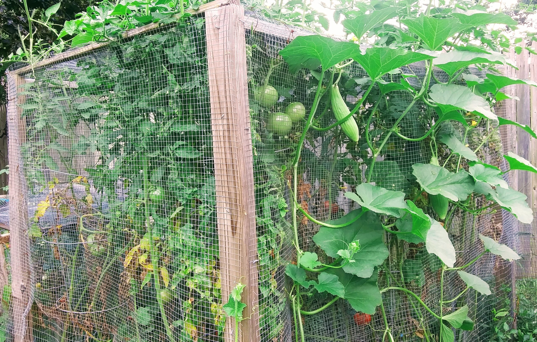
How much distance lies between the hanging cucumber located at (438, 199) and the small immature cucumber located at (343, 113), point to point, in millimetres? 391 millimeters.
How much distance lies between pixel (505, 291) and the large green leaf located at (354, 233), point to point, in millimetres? 893 millimeters.
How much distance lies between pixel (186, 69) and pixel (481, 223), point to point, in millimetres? 1139 millimeters.
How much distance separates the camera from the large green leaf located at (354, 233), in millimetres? 1032 millimeters.
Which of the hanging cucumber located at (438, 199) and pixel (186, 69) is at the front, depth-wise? Pixel (186, 69).
